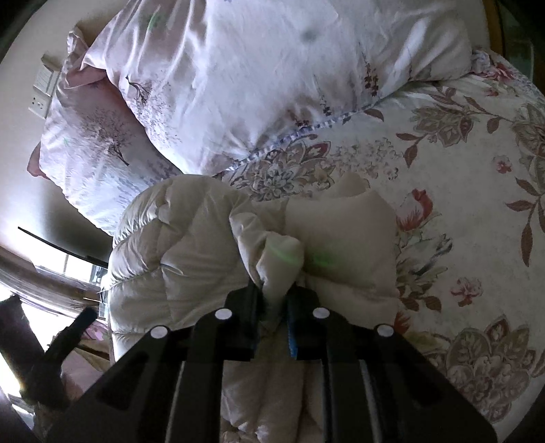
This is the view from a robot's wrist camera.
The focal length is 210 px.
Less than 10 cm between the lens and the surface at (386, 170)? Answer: No
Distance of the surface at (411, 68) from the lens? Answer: 14.6 cm
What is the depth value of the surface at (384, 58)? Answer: 14.2 cm
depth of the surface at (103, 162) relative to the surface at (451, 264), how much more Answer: 15.0 cm
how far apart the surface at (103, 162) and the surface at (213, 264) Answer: 33.5 cm
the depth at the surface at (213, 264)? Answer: 11.8 cm
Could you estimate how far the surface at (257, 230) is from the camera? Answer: 11.4 cm
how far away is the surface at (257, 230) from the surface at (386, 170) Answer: 15.3 cm
